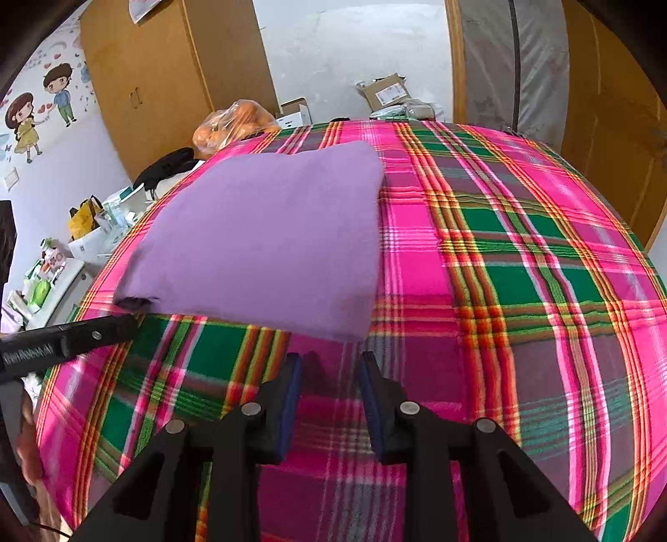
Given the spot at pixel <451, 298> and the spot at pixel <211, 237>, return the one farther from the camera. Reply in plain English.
The spot at pixel <211, 237> is deeper.

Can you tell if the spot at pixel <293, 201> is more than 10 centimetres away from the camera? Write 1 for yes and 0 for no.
1

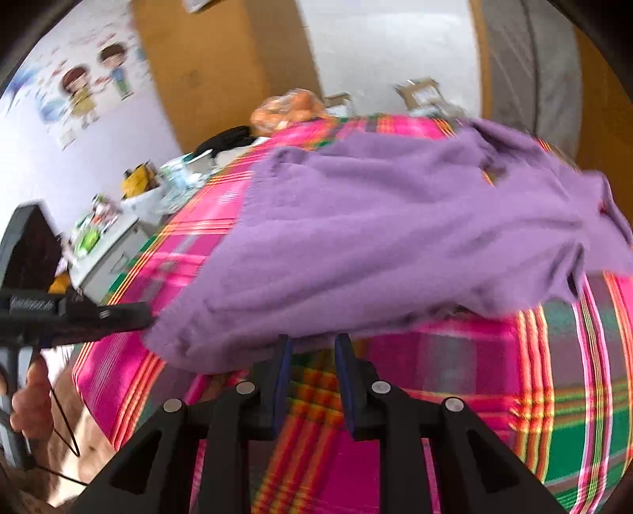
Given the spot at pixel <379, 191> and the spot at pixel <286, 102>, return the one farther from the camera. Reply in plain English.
The spot at pixel <286, 102> is deeper.

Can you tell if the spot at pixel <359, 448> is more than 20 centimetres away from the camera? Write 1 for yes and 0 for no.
0

